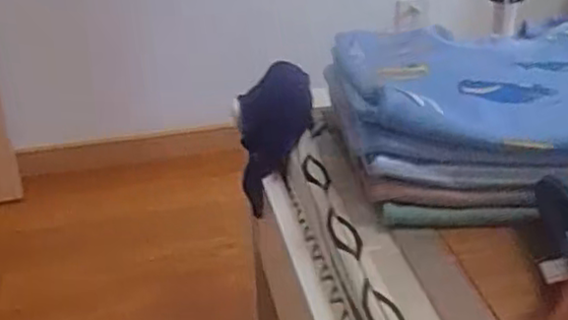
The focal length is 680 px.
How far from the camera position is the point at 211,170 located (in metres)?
1.554

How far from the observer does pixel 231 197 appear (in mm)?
1439

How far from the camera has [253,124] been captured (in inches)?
32.58

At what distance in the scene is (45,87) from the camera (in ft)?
4.774

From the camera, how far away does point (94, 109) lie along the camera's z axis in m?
1.514

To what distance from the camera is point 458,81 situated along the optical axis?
68.4 cm

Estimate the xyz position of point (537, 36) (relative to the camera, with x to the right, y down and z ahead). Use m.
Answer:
(0.286, -0.139, 0.767)

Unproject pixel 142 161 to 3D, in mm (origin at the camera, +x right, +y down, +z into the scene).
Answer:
(-333, 4, 1583)

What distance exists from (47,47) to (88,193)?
32.2 cm

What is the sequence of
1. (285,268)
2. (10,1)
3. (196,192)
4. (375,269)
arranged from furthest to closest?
(196,192) > (10,1) > (285,268) > (375,269)

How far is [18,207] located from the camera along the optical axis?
143.5 centimetres

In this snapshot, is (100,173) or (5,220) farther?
(100,173)

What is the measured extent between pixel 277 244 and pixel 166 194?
0.372m

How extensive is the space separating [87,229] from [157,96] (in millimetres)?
329

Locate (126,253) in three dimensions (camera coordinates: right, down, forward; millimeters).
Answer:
(-319, 188, 1370)

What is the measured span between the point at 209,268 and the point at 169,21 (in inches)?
19.17

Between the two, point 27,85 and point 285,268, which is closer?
point 285,268

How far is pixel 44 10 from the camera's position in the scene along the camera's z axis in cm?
133.5

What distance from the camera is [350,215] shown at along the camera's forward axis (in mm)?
691

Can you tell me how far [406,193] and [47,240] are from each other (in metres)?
0.943

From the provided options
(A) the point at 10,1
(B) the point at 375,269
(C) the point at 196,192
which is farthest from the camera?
(C) the point at 196,192

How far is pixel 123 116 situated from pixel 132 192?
18.5 centimetres

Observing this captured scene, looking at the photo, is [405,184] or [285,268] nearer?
[405,184]
